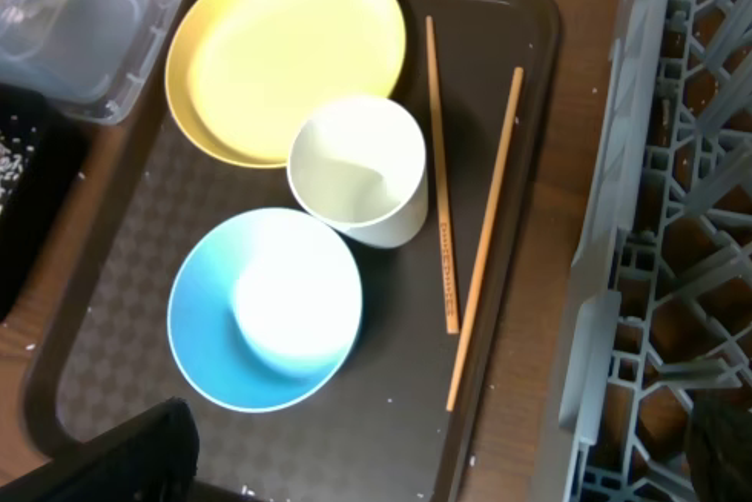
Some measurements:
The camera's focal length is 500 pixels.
Prompt: When the chopsticks at (482, 246) is moved to the cup at (356, 169), is the motion up or down in the image?
Response: up

Prompt: In screen terms, is the plate at (267, 54) up or down from the chopsticks at (482, 246)?
Response: up

Prompt: Pretend the robot grabs the chopsticks at (482, 246) and brings it to the rack at (743, 215). Does the gripper carry it left or right in the frame?
Response: right

Prompt: Which way across the photo must the chopsticks at (482, 246) be dragged so that it reaches the cup at (356, 169)? Answer right or left.
Response: left

Prompt: In the camera image, which side of the plate at (267, 54) is the hand on: right or left?
Response: right

